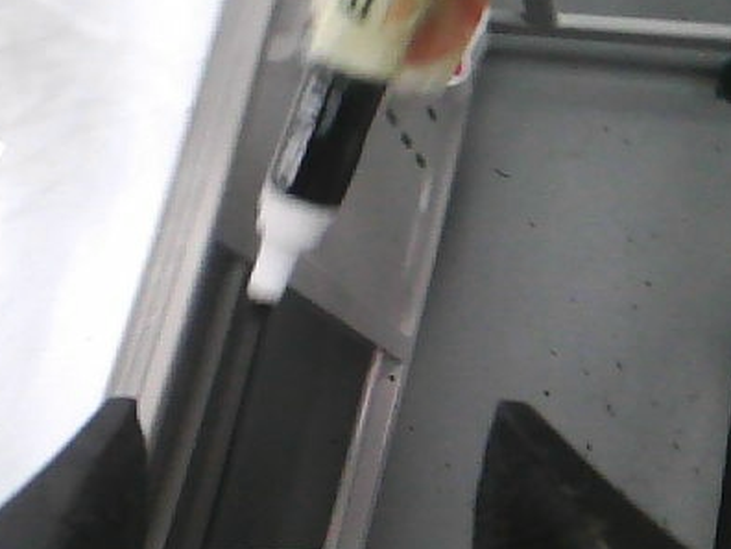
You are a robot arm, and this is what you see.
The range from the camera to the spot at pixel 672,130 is 1095 mm.
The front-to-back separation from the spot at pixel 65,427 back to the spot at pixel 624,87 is 844 mm.
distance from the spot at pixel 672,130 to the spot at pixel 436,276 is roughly 327 mm
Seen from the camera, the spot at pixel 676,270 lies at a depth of 1056 mm.
